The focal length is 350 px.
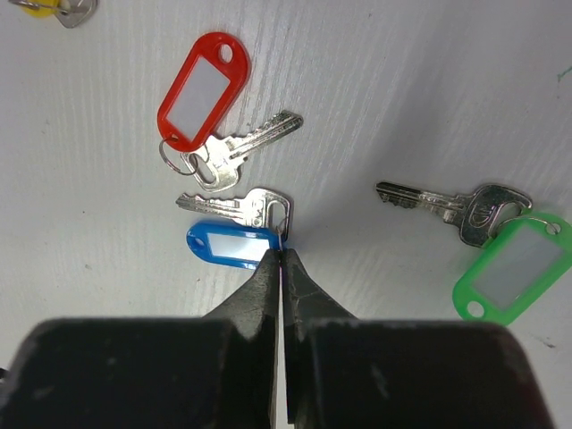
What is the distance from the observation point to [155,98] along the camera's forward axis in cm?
13.7

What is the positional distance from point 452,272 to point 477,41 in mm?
83

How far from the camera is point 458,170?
0.395ft

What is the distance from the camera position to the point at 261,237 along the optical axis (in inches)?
5.97

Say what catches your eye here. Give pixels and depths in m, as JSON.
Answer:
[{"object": "red-tagged key", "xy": [202, 89], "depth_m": 0.128}, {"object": "green-tagged key", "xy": [509, 268], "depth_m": 0.121}, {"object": "blue-tagged key", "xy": [233, 245], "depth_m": 0.158}]

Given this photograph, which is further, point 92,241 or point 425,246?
point 92,241

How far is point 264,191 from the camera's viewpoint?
144mm

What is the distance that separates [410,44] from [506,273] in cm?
8.5

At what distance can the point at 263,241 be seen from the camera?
0.501 feet

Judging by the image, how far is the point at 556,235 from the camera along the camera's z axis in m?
0.112

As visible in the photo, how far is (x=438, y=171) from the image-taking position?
122 mm

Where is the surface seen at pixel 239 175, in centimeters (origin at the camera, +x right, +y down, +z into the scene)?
(-1.9, -1.6, 14.3)

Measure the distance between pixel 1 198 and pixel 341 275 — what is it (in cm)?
18.6

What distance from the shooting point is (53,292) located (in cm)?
21.6

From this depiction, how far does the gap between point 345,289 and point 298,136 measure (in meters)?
0.072

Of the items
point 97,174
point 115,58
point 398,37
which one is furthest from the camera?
point 97,174

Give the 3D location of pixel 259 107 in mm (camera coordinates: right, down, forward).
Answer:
(-10, -40, 128)

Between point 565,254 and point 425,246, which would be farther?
point 425,246
